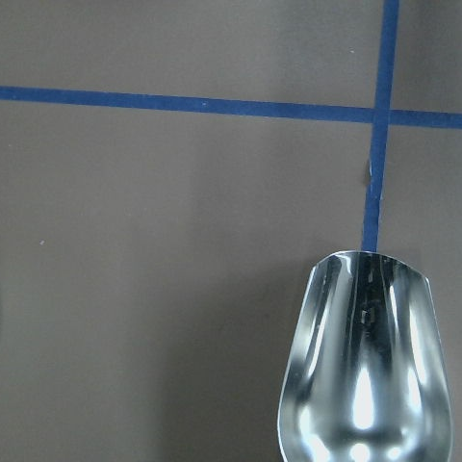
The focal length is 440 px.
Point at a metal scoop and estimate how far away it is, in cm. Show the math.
Pixel: (365, 397)
Edge pixels: (290, 356), (442, 356)
Size in pixels = 442 − 290 = 152 px
Physical size ≈ 9.0 cm
Depth = focal length × physical size ÷ size in pixels = 440 × 9.0 ÷ 152 = 26.1 cm
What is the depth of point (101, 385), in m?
0.306
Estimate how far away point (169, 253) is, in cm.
30.4
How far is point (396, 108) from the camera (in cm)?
29.0
